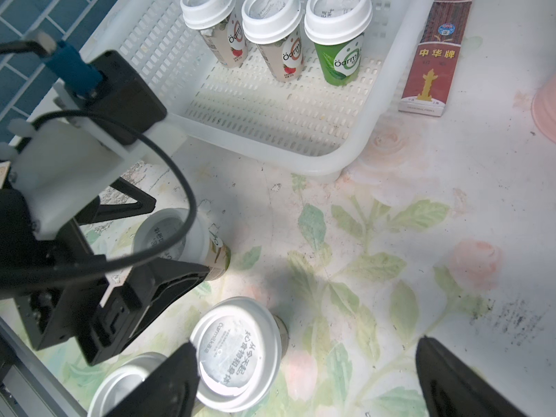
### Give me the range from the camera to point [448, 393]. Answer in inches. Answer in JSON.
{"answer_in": 2.6}

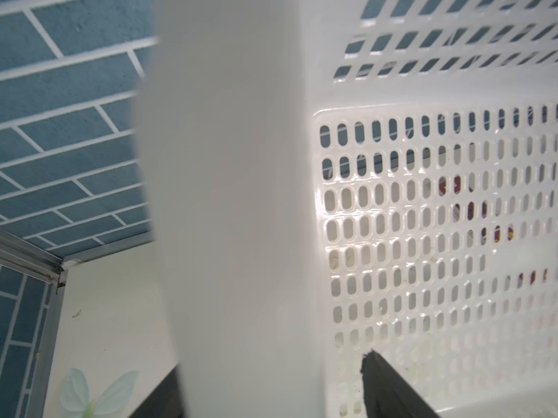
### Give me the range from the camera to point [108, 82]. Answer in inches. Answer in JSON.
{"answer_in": 10.1}

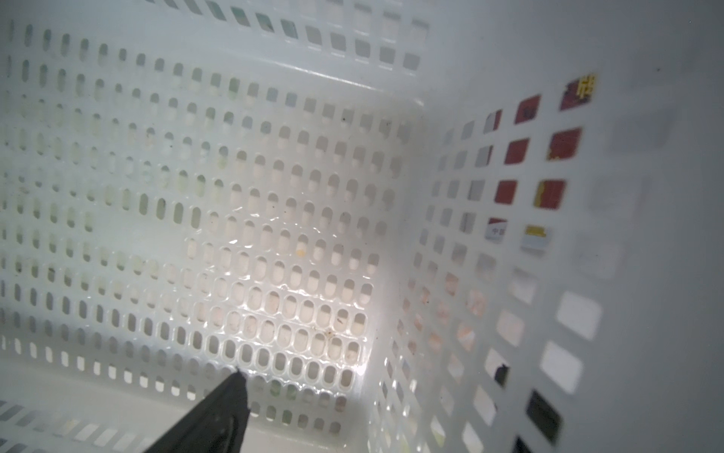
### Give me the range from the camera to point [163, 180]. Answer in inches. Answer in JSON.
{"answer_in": 6.0}

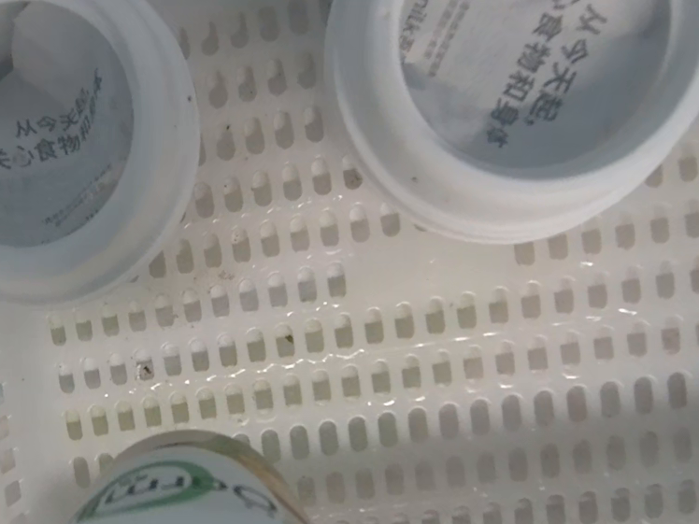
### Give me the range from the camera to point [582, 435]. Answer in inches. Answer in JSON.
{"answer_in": 8.9}

